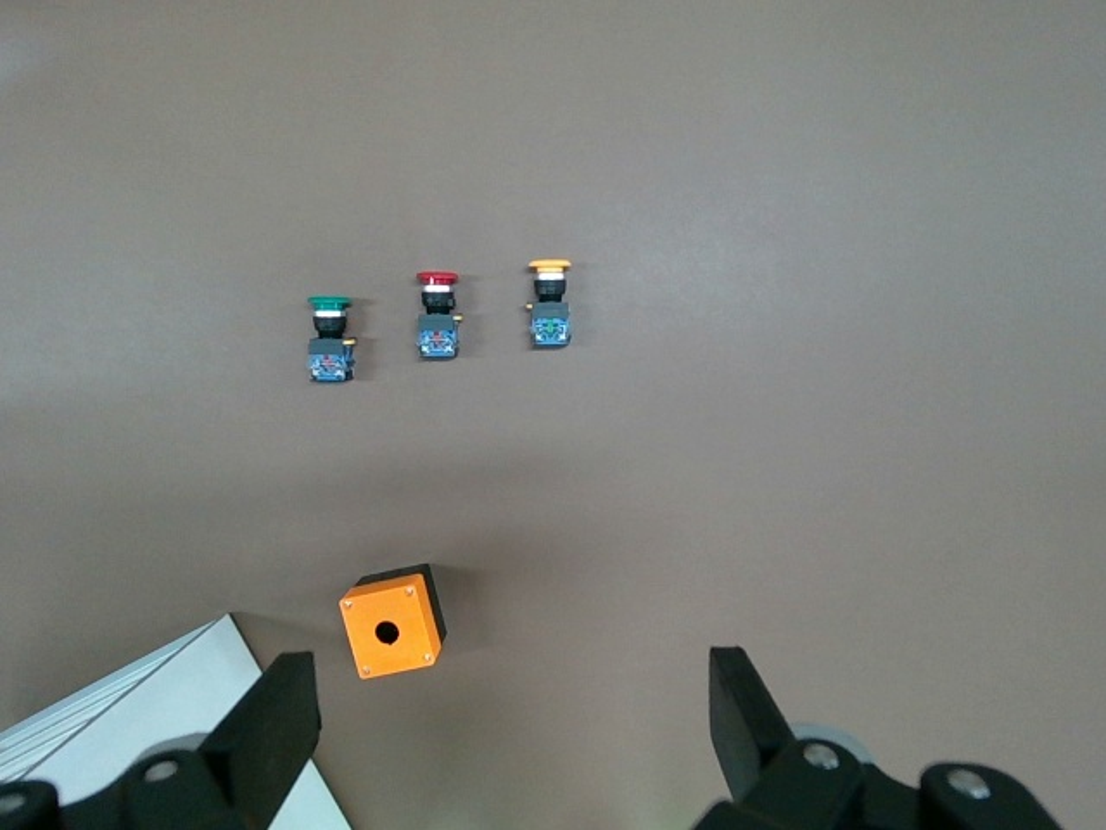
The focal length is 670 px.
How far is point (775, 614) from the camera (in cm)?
66.1
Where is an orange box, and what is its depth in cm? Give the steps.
Position in the image: (393, 621)
Edge pixels: (348, 634), (439, 610)
Span in the image = √((439 − 348)² + (634 − 610)²) = 94 px
Real span ≈ 8.3 cm
Distance = focal length × real span / span in the image = 670 × 8.3 / 94 = 59.2 cm
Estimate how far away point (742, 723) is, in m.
0.122
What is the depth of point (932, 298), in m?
0.623
